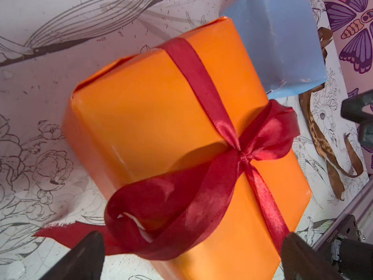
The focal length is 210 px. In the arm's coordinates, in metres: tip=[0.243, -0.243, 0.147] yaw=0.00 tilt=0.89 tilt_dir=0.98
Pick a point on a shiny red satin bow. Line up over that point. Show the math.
Shiny red satin bow: pixel (242, 154)
Where the gripper would land: (179, 236)
Offset right in the picture ≈ 0.052 m
Offset up in the picture ≈ 0.042 m
Picture right, in the arm's axes = (cos(yaw), sin(yaw)) = (cos(0.00), sin(0.00)) = (1.000, 0.000)
Picture up, in the arm's axes = (-sin(yaw), cos(yaw)) = (0.000, 1.000)
Move = offset right × picture right + offset up × picture up = 0.052 × (1.000, 0.000) + 0.042 × (0.000, 1.000) = (0.052, 0.042) m
New position = tip + move = (0.243, -0.243) + (0.052, 0.042) = (0.295, -0.201) m
Length of the move = √(0.052² + 0.042²) = 0.067 m
Lined up before the move (within 0.02 m)? 0.067 ≥ 0.02, so no
